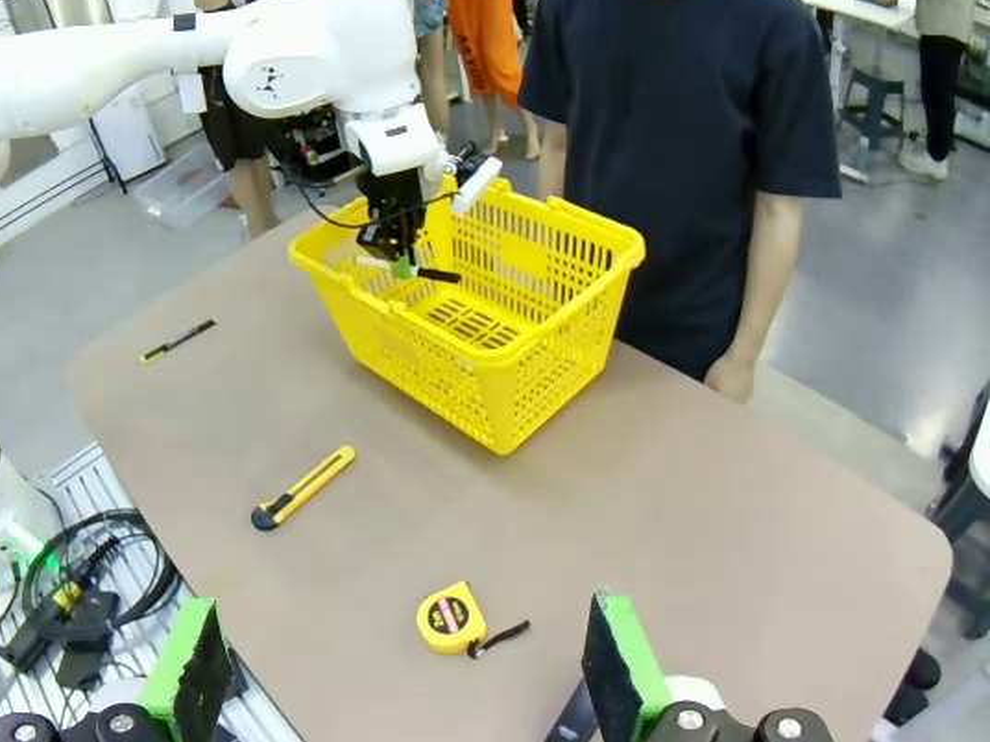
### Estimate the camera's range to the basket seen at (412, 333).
67.2 centimeters

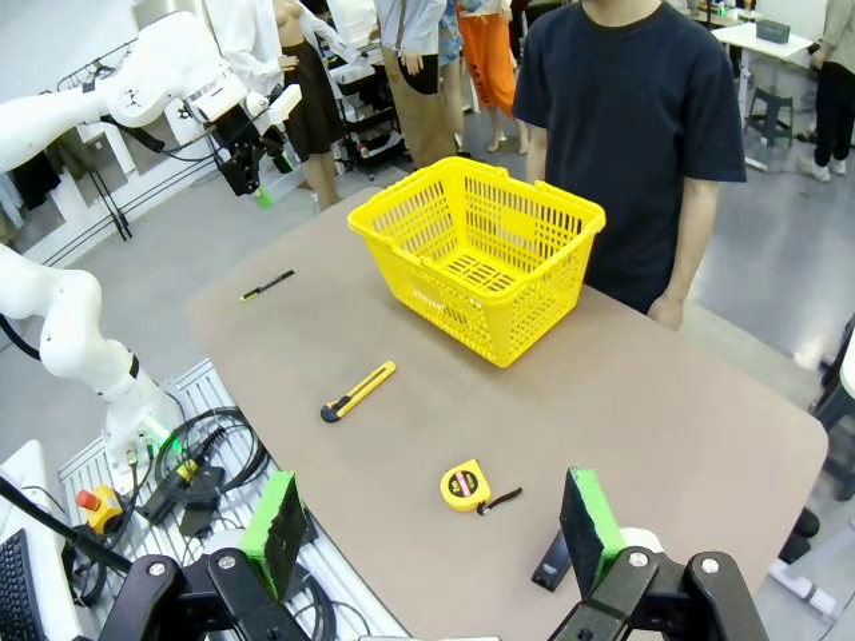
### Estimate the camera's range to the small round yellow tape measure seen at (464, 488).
60.0 centimeters

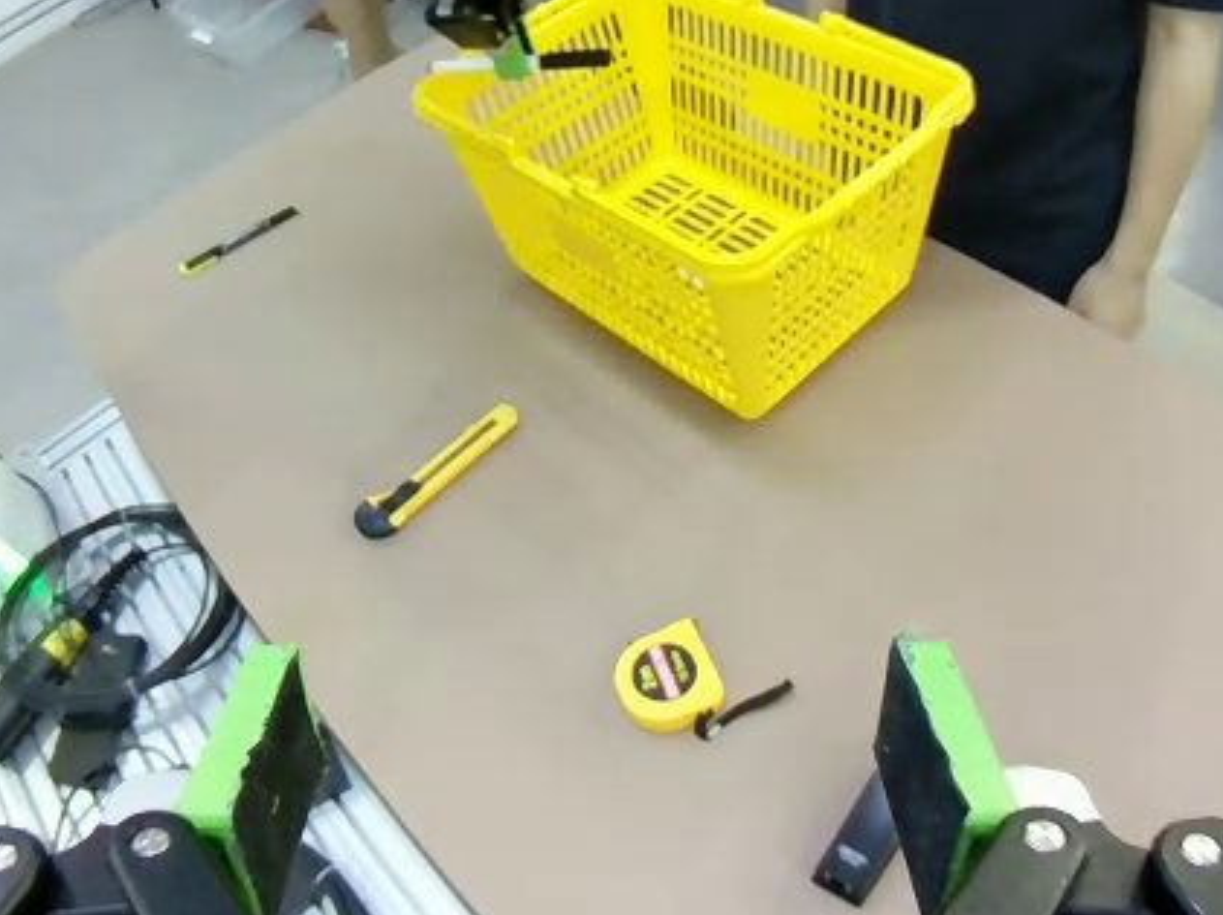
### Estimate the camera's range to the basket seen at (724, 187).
91.5 centimeters

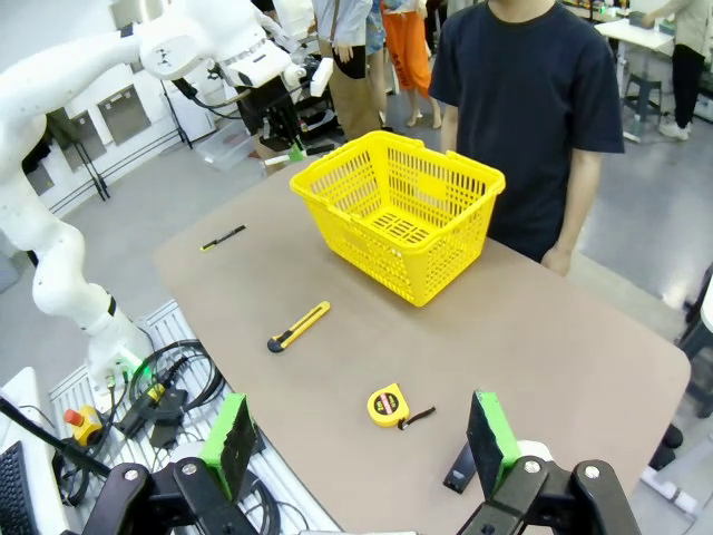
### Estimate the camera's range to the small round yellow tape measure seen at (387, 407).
60.0 centimeters

